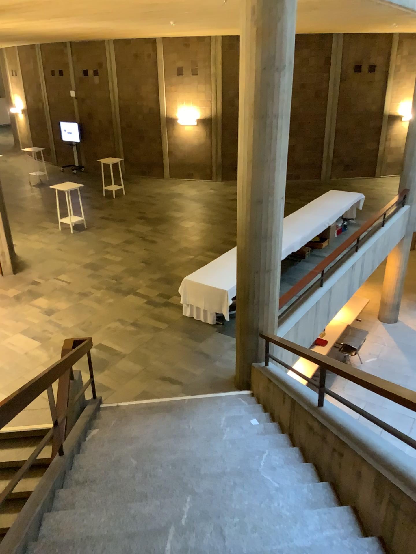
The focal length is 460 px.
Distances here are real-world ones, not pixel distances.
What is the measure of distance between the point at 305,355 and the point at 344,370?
0.55 metres

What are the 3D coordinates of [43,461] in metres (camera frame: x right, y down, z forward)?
(-1.23, 1.43, 3.47)

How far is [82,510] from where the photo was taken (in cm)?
296

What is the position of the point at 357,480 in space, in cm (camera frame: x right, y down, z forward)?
(89, 124, 272)

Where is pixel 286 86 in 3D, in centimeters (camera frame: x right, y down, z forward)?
(79, -184, 461)

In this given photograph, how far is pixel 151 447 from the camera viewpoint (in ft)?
13.3

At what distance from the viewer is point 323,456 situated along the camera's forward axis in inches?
130

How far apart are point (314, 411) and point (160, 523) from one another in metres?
1.40

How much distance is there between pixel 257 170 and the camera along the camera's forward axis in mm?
4793

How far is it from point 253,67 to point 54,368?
3.30 m

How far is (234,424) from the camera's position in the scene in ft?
15.0

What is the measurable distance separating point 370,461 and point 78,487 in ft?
6.71

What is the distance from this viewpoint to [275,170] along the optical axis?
475 cm

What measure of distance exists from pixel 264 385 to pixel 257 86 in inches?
119

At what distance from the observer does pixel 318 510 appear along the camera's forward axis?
284 cm

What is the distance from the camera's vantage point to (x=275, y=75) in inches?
177

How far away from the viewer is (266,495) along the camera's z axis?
3.09 m
